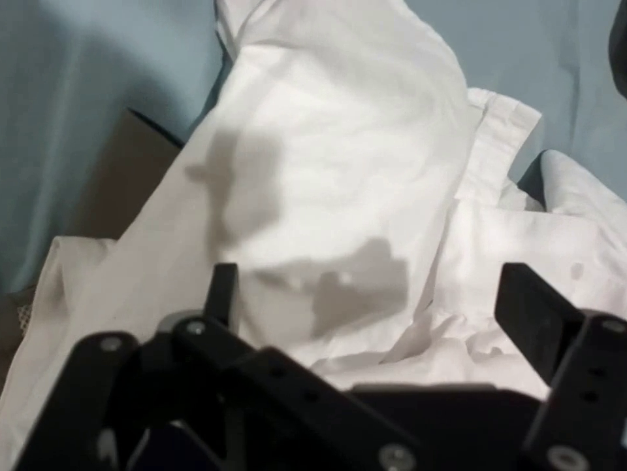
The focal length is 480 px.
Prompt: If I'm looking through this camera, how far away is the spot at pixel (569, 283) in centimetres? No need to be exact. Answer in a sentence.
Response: Seen from the camera, the spot at pixel (569, 283) lies at a depth of 28cm.

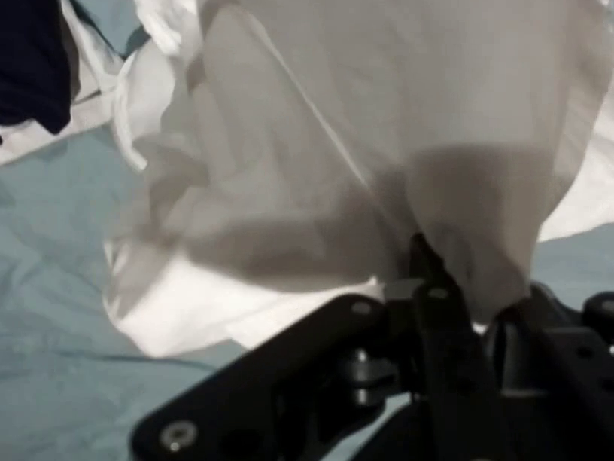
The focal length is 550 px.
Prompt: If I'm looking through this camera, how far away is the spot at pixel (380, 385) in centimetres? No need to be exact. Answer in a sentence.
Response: Seen from the camera, the spot at pixel (380, 385) lies at a depth of 12cm.

